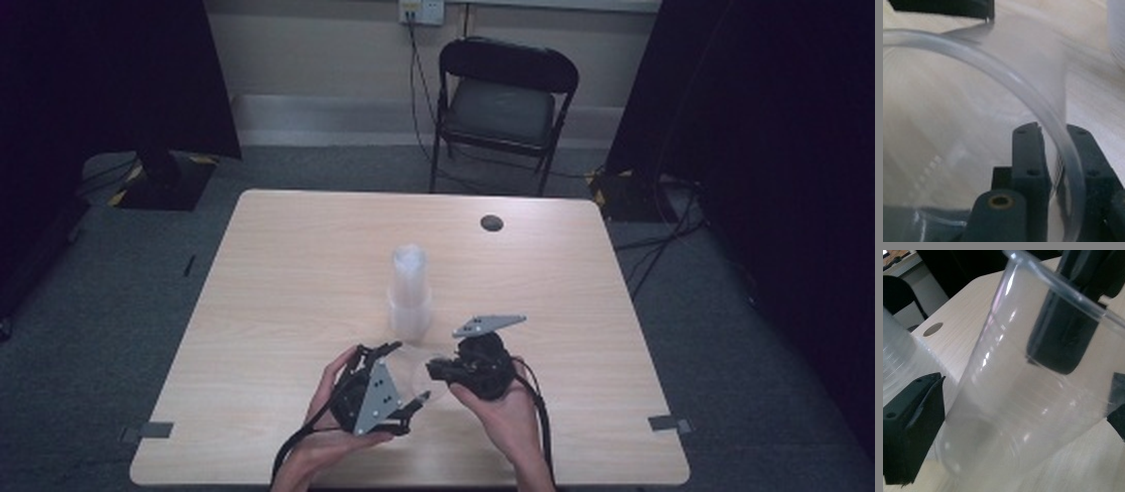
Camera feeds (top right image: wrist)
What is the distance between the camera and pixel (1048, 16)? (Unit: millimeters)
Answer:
247 mm.
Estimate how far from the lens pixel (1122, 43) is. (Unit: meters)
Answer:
0.190 m.
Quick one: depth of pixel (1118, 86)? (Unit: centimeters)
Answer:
19.9 cm.
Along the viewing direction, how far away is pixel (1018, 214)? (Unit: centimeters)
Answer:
6.4 cm.
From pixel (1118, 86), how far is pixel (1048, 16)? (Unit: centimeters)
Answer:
8.4 cm.
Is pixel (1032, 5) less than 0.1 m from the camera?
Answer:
Nope.
